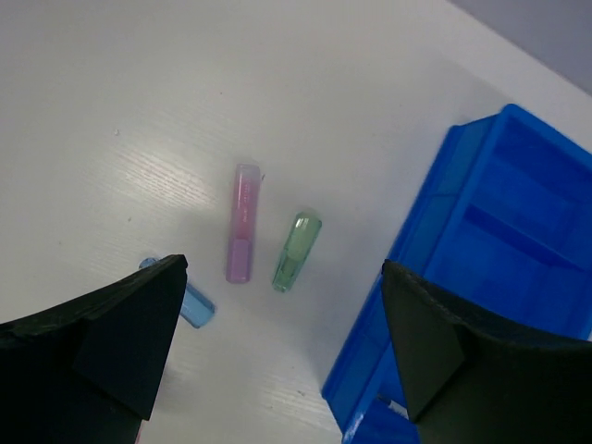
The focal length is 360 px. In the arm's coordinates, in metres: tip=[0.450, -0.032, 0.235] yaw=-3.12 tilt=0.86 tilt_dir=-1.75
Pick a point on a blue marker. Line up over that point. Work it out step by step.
Blue marker: pixel (198, 309)
Going straight down, the gripper lands at: (242, 233)
Error right in the image ≈ -0.042 m
Error up in the image ≈ -0.073 m
Image right, in the arm's axes = (cos(yaw), sin(yaw)) = (cos(-3.12), sin(-3.12)) = (-1.000, -0.022)
Image up, in the arm's axes = (-sin(yaw), cos(yaw)) = (0.022, -1.000)
Move = error right × image right + error up × image up = -0.042 × (-1.000, -0.022) + (-0.073) × (0.022, -1.000) = (0.040, 0.074) m
Goal = tip + move = (0.450, -0.032) + (0.040, 0.074) = (0.490, 0.042) m
Length of the move = √(0.040² + 0.074²) = 0.084 m
Lined up already (within 0.02 m)? 0.084 ≥ 0.02, so no
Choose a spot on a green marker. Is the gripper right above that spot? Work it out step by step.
Green marker: pixel (307, 226)
Going straight down, the gripper lands at: (242, 233)
Error right in the image ≈ 0.065 m
Error up in the image ≈ 0.007 m
Image right, in the arm's axes = (cos(yaw), sin(yaw)) = (cos(-3.12), sin(-3.12)) = (-1.000, -0.022)
Image up, in the arm's axes = (-sin(yaw), cos(yaw)) = (0.022, -1.000)
Move = error right × image right + error up × image up = 0.065 × (-1.000, -0.022) + 0.007 × (0.022, -1.000) = (-0.065, -0.008) m
Goal = tip + move = (0.450, -0.032) + (-0.065, -0.008) = (0.385, -0.040) m
Length of the move = √((-0.065)² + (-0.008)²) = 0.065 m
Lined up (within 0.02 m)? 0.065 ≥ 0.02, so no
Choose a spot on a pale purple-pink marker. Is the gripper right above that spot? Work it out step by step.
Pale purple-pink marker: pixel (247, 180)
Going straight down, the gripper lands at: (242, 233)
Error right in the image ≈ 0.005 m
Error up in the image ≈ 0.051 m
Image right, in the arm's axes = (cos(yaw), sin(yaw)) = (cos(-3.12), sin(-3.12)) = (-1.000, -0.022)
Image up, in the arm's axes = (-sin(yaw), cos(yaw)) = (0.022, -1.000)
Move = error right × image right + error up × image up = 0.005 × (-1.000, -0.022) + 0.051 × (0.022, -1.000) = (-0.004, -0.051) m
Goal = tip + move = (0.450, -0.032) + (-0.004, -0.051) = (0.446, -0.083) m
Length of the move = √((-0.004)² + (-0.051)²) = 0.051 m
Lined up (within 0.02 m)? 0.051 ≥ 0.02, so no
